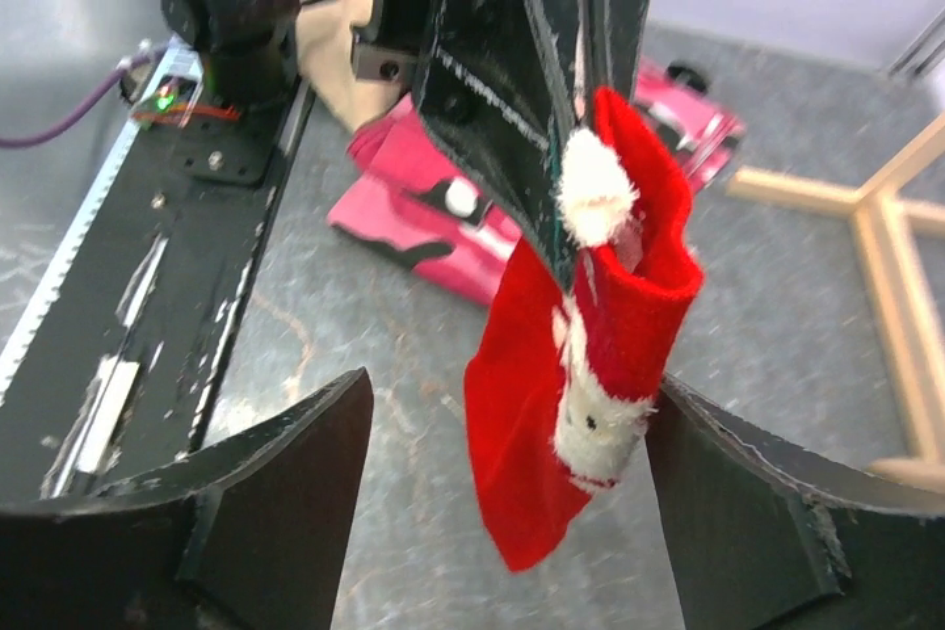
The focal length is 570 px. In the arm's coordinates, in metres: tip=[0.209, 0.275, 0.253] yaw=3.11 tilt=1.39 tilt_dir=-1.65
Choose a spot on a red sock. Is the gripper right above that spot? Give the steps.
Red sock: at (578, 416)
Going straight down, the gripper lands at: (430, 523)
Error right in the picture ≈ 0.013 m
Error up in the picture ≈ -0.015 m (measured in the arm's xy plane; from this camera angle, the point appears above the landing spot)
Picture right, in the arm's axes = (cos(yaw), sin(yaw)) = (cos(3.11), sin(3.11)) = (-1.000, 0.032)
Picture up, in the arm's axes = (-sin(yaw), cos(yaw)) = (-0.032, -1.000)
Move = error right · picture right + error up · picture up = 0.013 · (-1.000, 0.032) + (-0.015) · (-0.032, -1.000) = (-0.013, 0.015) m
New position = tip + move = (0.209, 0.275) + (-0.013, 0.015) = (0.196, 0.290) m
Distance to move = √((-0.013)² + 0.015²) = 0.01985 m
Lined up (within 0.02 m)? 0.01985 < 0.02, so yes
